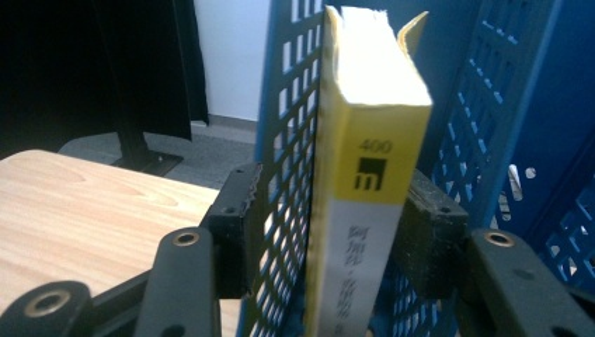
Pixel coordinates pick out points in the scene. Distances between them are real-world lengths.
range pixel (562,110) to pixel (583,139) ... 0.023 m
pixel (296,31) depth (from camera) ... 0.131 m
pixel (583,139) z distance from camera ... 0.179 m
